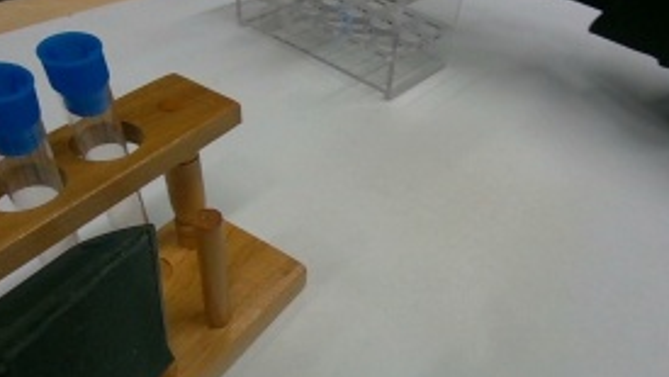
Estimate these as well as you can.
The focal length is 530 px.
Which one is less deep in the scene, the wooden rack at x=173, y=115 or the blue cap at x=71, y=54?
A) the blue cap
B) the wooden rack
A
